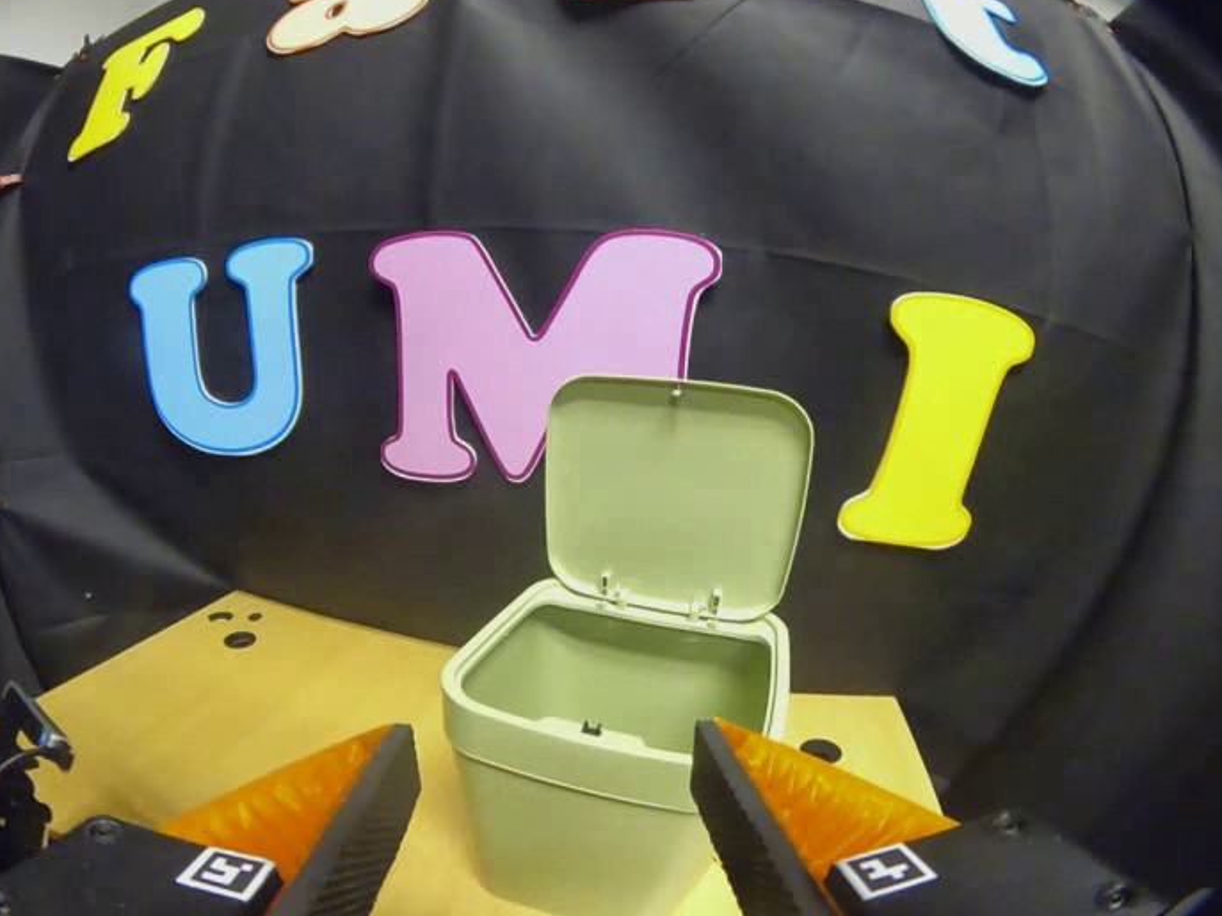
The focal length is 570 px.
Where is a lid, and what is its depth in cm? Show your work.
Position in the image: (673, 454)
Opposite edges: (546, 481), (802, 509)
Size in pixels = √((802 − 546)² + (509 − 481)²) = 258 px
Actual size ≈ 19.0 cm
Distance = focal length × actual size / size in pixels = 570 × 19.0 / 258 = 42.0 cm
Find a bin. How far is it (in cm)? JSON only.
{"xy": [634, 646], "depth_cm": 45.7}
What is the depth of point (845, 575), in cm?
55.5
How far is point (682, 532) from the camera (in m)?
0.41
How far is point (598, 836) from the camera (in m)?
0.28
